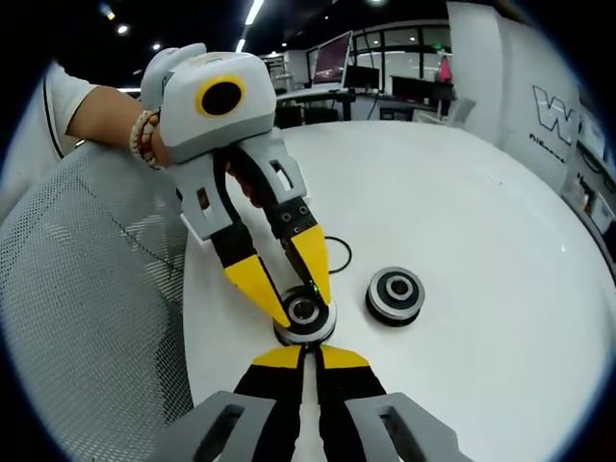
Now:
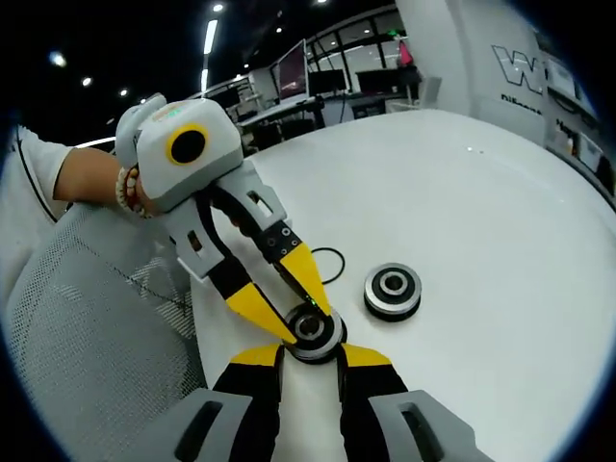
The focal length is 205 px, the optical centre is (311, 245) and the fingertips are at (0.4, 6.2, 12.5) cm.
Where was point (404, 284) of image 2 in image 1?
[409, 291]
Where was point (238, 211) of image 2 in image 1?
[256, 178]
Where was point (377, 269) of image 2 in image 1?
[385, 270]
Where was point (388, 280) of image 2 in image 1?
[394, 283]
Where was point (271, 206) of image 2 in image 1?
[293, 180]
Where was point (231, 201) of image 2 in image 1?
[251, 166]
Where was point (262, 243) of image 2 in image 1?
[276, 216]
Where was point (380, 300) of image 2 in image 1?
[383, 302]
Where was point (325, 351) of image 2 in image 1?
[314, 339]
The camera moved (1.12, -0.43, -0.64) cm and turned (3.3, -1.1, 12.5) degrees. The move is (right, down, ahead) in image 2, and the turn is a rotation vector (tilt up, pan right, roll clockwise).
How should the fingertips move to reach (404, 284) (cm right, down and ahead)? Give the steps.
In image 1: (409, 291)
Lens distortion: too large to triangulate
Estimated depth: about 13.1 cm
Right of the camera: about 6.5 cm
Down from the camera: about 2.7 cm
Offset = (right, down, depth) - fingertips = (6.5, 2.7, 13.1) - (0.4, 6.2, 12.5) = (6.1, -3.5, 0.6) cm
Would closing now pinch that exact spot? no
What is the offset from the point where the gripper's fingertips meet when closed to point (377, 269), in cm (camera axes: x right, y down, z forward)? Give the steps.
In image 1: (385, 270)
Lens distortion: small
Corrected for the turn = (385, 270) rotated by (-3.3, 1.1, -12.5) degrees = (395, 265)
Shift in x = 395 - 377 = 18 px
Pixels from centre = 395 - 311 = 84 px
Depth = (focal length * move right - pixels from centre * move ahead) / shift = (205 * 1.12 - 84 * (-0.64)) / 18 = (229.6 - (-53.76)) / 18 = 283.36 / 18 = 15.7 cm
Right of the camera: about 5.4 cm
Down from the camera: about 1.9 cm
Offset = (right, down, depth) - fingertips = (5.4, 1.9, 15.7) - (0.4, 6.2, 12.5) = (5.0, -4.3, 3.2) cm
Would closing now pinch that exact spot? no
